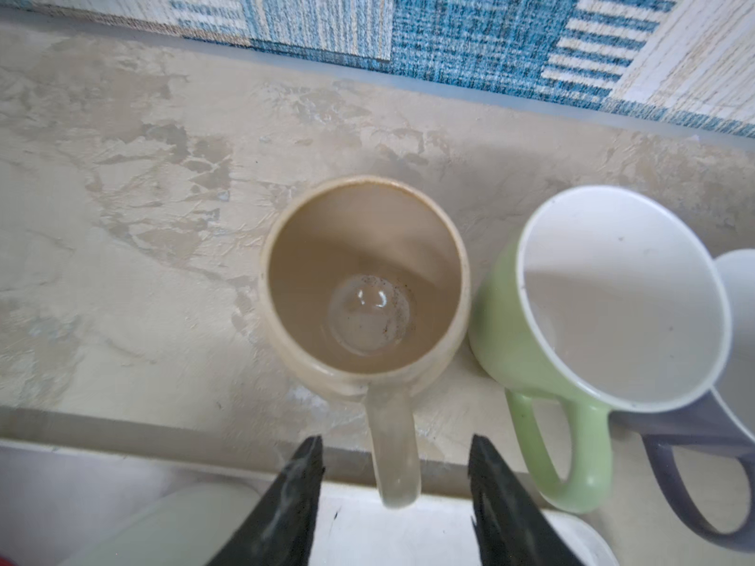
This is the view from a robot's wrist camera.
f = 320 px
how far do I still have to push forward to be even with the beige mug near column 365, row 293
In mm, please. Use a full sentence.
Moving straight along its axis, the tool tip reaches the level of the beige mug near column 365, row 293 after 127 mm.
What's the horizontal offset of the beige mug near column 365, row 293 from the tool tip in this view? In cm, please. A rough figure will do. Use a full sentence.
To be in line with the beige mug near column 365, row 293, the fingertips should slide 2 cm left.
